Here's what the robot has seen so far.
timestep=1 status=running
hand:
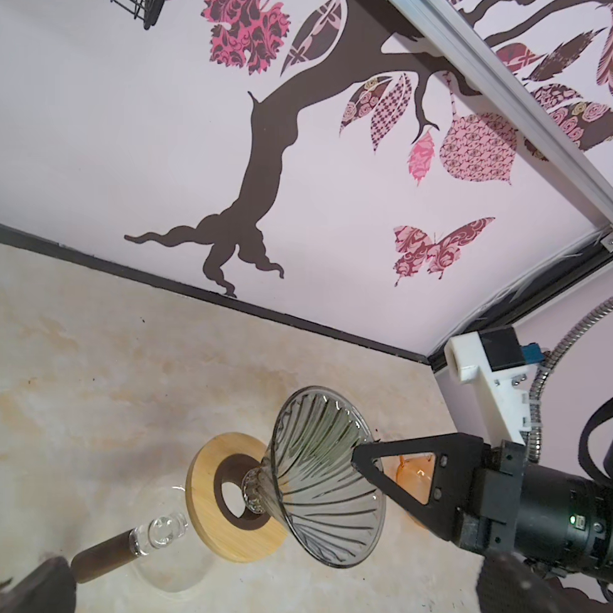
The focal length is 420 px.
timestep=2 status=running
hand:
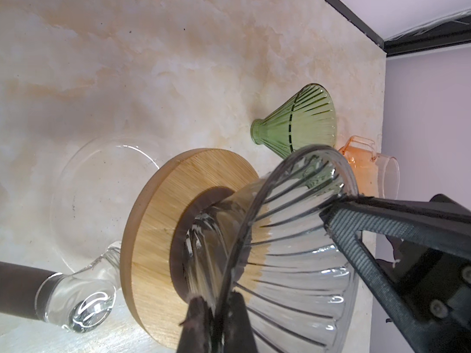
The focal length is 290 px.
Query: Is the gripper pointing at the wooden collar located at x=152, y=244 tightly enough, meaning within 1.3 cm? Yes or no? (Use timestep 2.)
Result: no
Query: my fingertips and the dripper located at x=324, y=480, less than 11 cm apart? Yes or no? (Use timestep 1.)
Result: no
